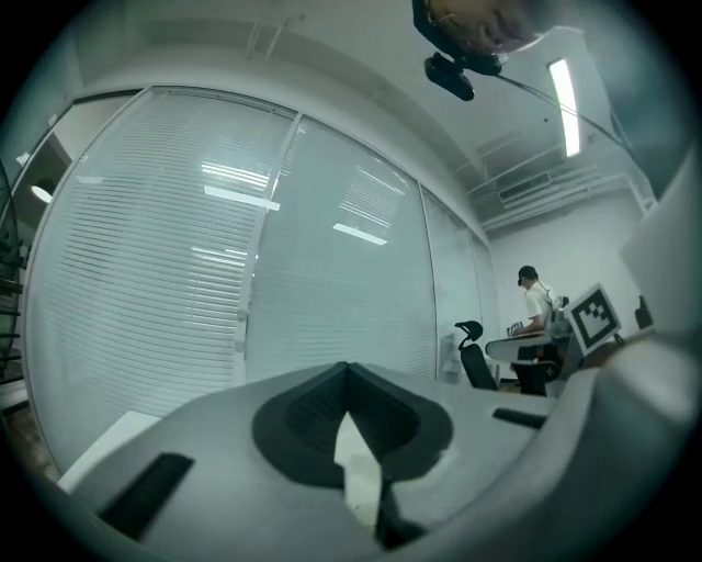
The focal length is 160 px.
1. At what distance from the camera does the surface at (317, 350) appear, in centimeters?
It's 57.2 centimeters away.
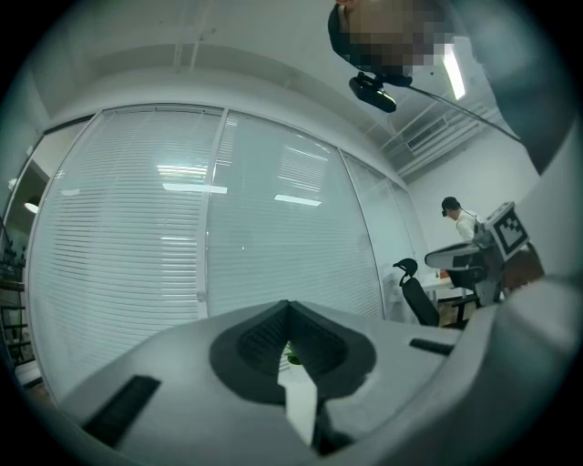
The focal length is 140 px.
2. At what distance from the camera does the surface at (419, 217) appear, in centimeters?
It's 218.1 centimeters away.
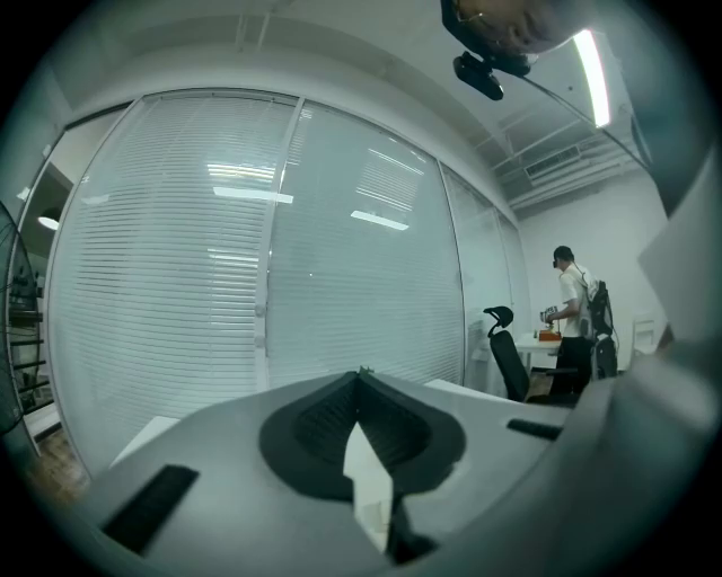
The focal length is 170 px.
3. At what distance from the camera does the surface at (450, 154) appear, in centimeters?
It's 131.8 centimeters away.
